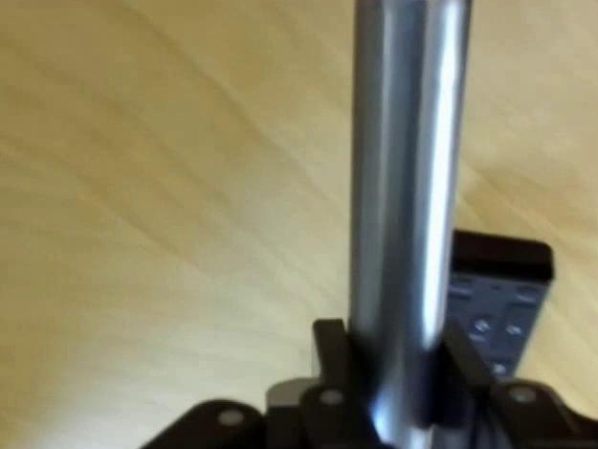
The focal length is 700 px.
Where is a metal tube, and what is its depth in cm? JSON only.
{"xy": [410, 19], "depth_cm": 12.2}
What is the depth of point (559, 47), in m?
0.227
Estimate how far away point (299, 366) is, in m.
0.285
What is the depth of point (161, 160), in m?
0.234
